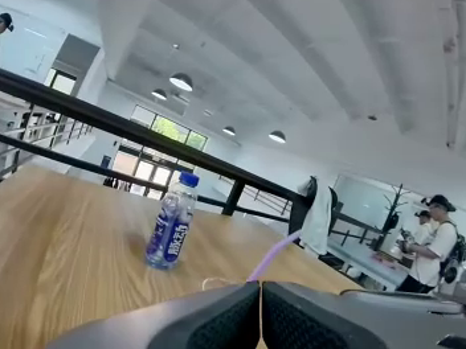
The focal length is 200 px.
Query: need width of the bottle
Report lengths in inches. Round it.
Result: About 3 inches.
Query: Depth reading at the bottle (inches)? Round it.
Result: About 15 inches.
